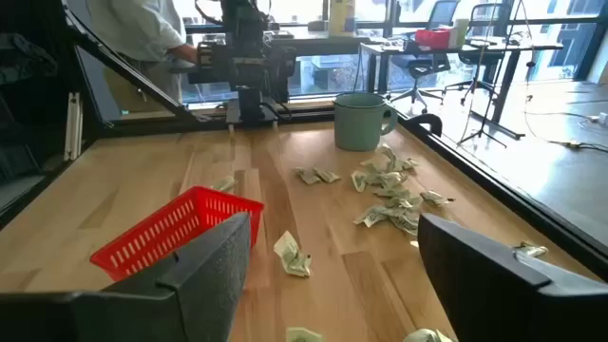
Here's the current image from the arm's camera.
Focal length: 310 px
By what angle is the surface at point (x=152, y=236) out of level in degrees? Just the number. 81
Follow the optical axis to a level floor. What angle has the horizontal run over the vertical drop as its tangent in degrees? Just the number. 60
